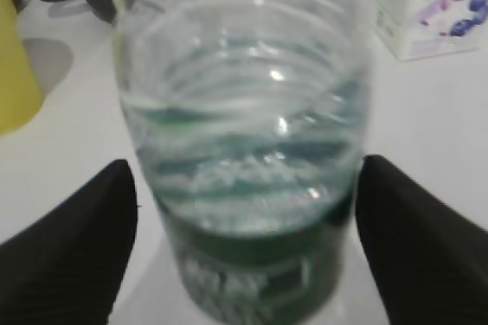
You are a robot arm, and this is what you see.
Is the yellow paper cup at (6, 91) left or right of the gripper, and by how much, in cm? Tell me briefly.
Roughly 12.3 cm to the left for the yellow paper cup at (6, 91).
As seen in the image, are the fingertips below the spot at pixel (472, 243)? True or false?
False.
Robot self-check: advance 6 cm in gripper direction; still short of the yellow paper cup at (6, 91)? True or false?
true
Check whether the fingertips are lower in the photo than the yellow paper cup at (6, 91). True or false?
True.
